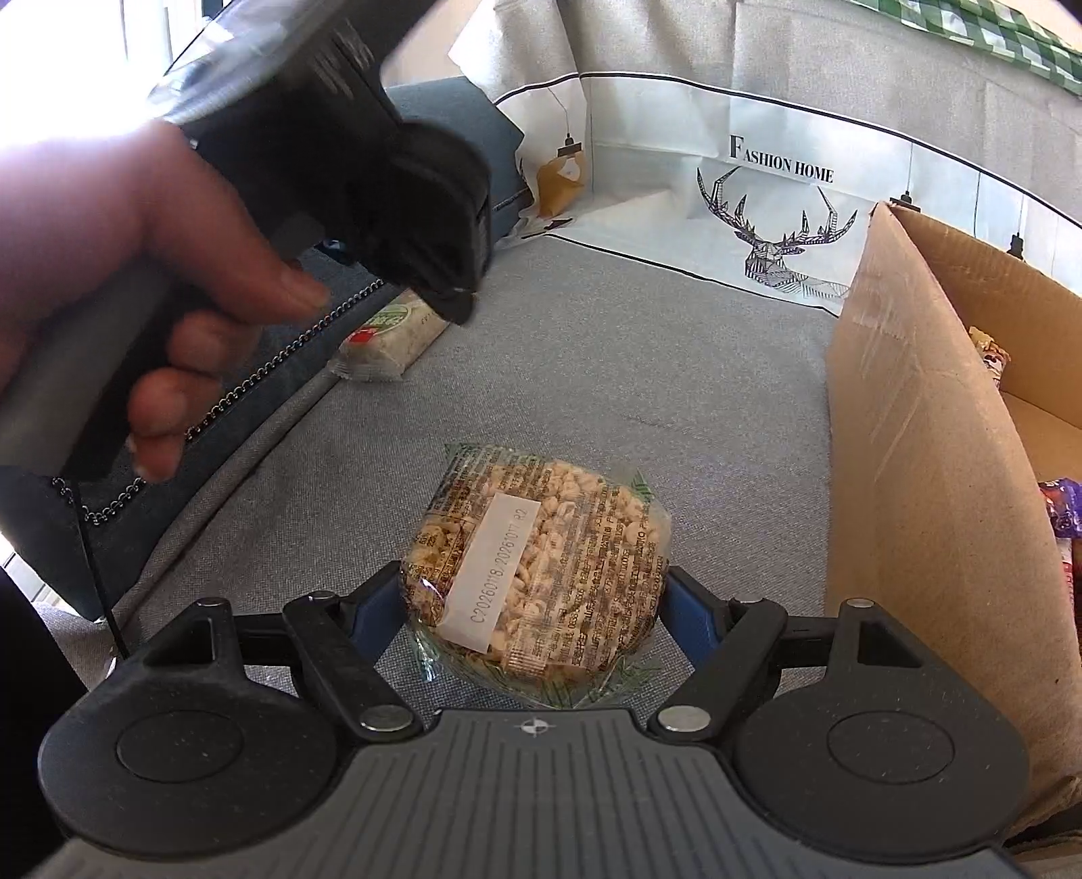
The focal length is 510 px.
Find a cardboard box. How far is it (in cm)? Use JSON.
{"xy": [941, 532], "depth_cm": 11.0}
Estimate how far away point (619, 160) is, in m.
0.503
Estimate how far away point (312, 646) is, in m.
0.073
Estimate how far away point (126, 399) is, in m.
0.101
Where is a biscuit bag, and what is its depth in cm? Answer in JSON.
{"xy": [535, 562], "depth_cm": 11.9}
